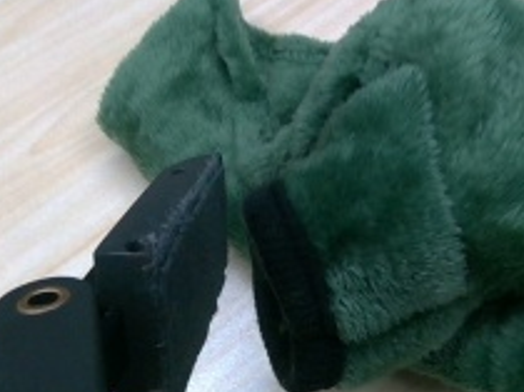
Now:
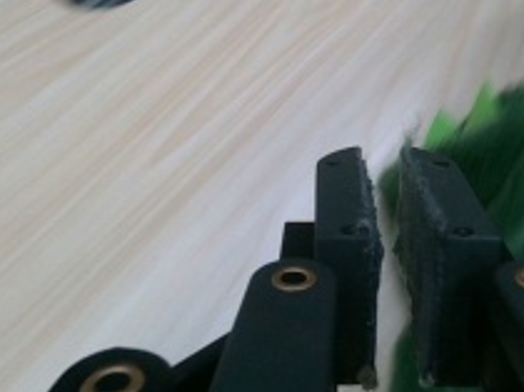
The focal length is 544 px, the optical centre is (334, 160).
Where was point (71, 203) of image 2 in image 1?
hidden
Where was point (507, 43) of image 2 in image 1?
out of view
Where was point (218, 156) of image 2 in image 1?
[279, 19]
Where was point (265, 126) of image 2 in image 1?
[319, 2]
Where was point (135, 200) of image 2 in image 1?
hidden
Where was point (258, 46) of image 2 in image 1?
out of view
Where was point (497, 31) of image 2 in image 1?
out of view
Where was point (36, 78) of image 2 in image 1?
out of view
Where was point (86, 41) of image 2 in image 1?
out of view
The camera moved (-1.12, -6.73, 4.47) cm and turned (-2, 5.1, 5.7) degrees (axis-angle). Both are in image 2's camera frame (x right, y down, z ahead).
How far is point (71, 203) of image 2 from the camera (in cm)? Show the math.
Match in image 1: hidden, so can't triangulate
Depth by eye ~ 18.6 cm
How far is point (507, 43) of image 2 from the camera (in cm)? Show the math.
Match in image 1: out of view, so can't triangulate
Depth by eye ~ 22.7 cm
